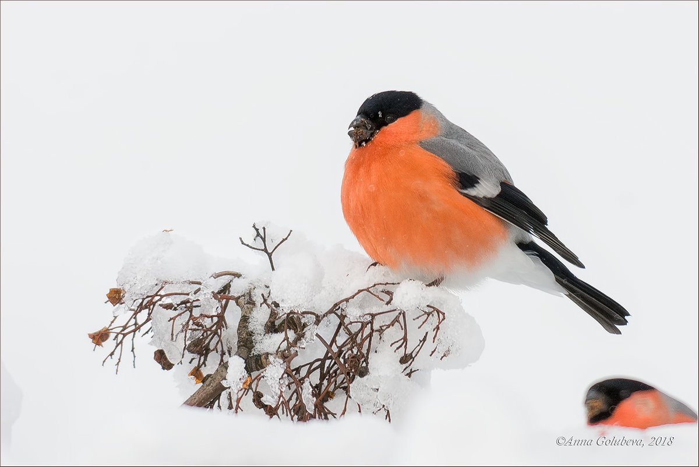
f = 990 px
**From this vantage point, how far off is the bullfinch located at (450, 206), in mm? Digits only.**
421

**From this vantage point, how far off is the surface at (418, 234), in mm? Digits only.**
414

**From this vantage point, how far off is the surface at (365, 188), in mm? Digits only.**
426

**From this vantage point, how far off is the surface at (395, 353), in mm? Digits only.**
357

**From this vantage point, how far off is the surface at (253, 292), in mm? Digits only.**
359

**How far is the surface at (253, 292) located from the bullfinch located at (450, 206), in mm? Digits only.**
105

